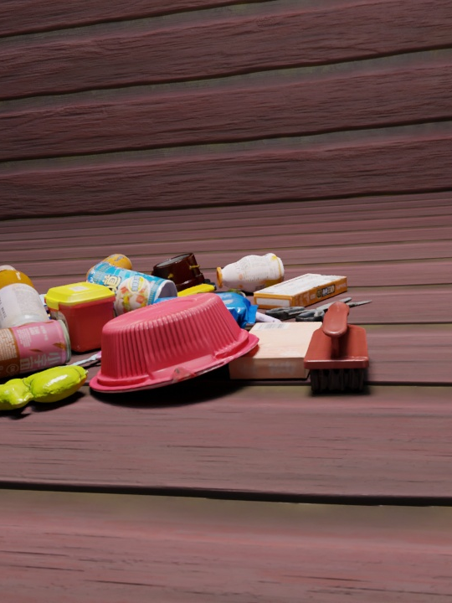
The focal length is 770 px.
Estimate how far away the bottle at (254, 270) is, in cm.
127.7
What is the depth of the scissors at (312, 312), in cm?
109.3
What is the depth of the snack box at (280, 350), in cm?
88.0
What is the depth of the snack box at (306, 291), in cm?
119.4
